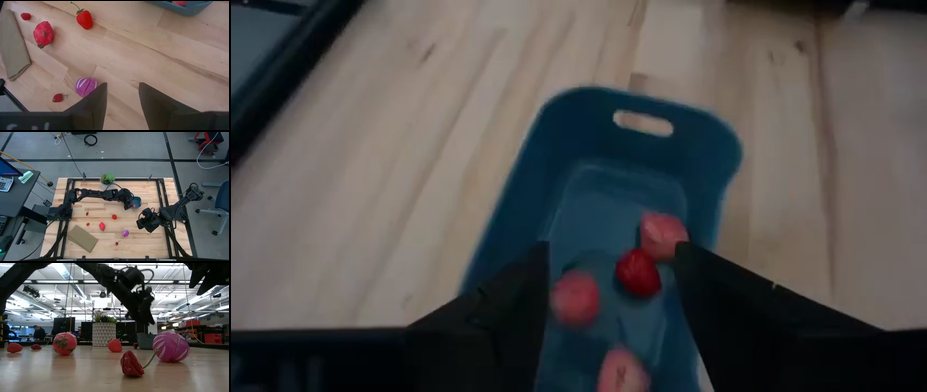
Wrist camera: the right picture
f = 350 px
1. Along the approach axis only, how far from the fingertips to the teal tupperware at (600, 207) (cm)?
10.8 cm
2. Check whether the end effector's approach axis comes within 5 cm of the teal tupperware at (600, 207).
Yes
